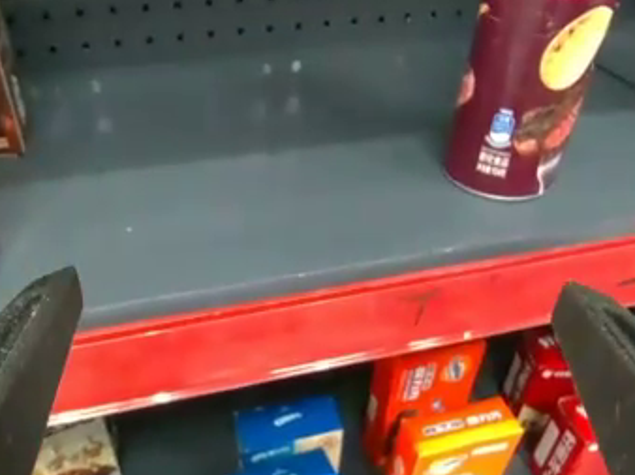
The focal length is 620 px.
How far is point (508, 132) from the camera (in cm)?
33.1
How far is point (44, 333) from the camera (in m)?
0.10
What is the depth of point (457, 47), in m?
0.53
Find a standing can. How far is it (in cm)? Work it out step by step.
Location: (523, 98)
Edge pixels: (467, 71), (583, 98)
Size in pixels = √((583 − 467)² + (98 − 71)²) = 119 px
Real size ≈ 6.1 cm
Distance = focal length × real size ÷ size in pixels = 620 × 6.1 ÷ 119 = 31.8 cm
